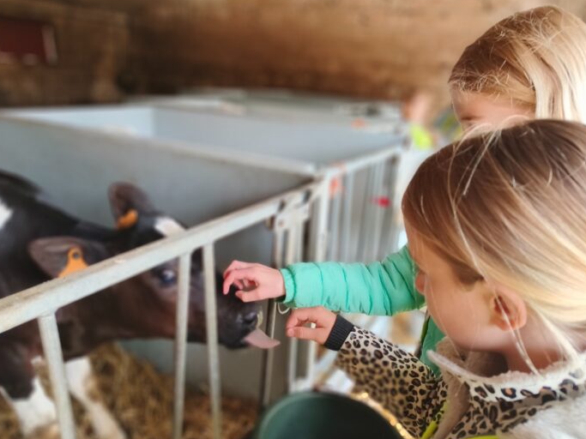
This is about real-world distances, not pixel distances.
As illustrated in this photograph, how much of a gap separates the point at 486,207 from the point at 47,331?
1.74 feet

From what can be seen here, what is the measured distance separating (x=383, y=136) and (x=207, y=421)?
1300 mm

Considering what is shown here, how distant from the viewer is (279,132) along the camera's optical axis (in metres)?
2.33

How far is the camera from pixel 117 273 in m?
0.68

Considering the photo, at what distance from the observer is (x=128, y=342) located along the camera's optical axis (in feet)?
5.05

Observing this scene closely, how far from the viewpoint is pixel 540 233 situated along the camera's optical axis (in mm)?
424

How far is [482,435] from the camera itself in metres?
0.50

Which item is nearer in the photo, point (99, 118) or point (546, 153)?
point (546, 153)

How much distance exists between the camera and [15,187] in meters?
1.41

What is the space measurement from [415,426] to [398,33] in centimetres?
331

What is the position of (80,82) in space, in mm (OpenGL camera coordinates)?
(-1936, 1245, -4381)

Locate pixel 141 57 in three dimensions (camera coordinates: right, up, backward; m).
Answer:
(-1.51, 1.62, -4.80)

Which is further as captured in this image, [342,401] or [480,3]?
[480,3]

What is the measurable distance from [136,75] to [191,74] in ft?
2.28

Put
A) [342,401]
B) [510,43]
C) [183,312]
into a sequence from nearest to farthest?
[510,43], [183,312], [342,401]

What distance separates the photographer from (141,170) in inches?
59.2

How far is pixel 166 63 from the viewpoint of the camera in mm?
4663

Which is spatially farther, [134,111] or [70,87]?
[70,87]

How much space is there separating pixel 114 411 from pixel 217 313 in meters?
0.62

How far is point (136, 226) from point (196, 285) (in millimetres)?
219

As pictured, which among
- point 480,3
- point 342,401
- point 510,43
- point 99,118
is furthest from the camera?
point 480,3

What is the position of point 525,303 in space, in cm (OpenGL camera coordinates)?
(21, -8, -45)

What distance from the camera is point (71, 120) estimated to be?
2.31 m
